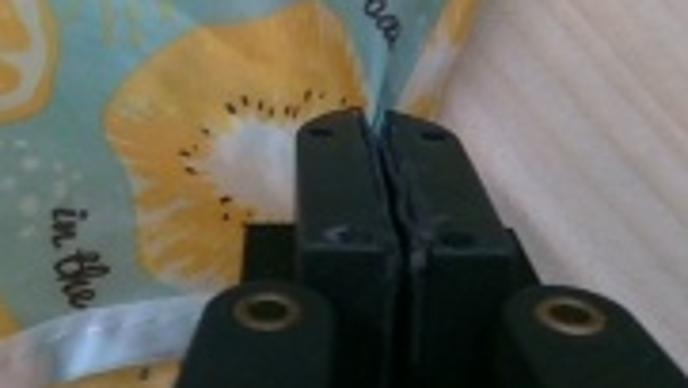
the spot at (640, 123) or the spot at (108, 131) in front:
the spot at (108, 131)
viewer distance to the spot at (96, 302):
93 mm
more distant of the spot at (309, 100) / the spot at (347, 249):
the spot at (309, 100)
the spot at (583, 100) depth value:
125 mm
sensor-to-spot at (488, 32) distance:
120 mm
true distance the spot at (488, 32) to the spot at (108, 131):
56 mm
